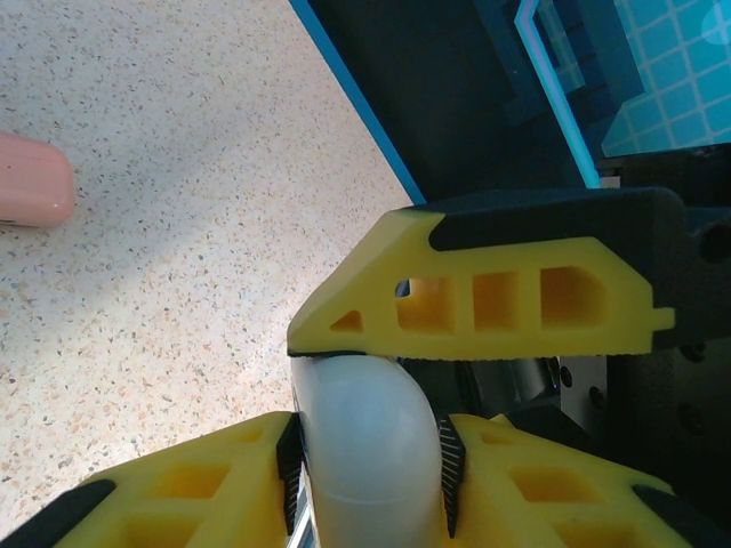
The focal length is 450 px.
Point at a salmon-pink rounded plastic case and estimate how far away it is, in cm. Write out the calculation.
Pixel: (32, 180)
Opposite edges: (37, 140), (37, 226)
Apparent size = 226 - 140 = 86 px
Physical size: about 4.3 cm
Distance from the camera = focal length * physical size / apparent size = 450 * 4.3 / 86 = 22.5 cm
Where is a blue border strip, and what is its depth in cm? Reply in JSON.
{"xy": [354, 107], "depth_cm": 55.6}
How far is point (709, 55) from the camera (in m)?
0.477
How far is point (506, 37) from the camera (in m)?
0.523
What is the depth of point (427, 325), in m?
0.081
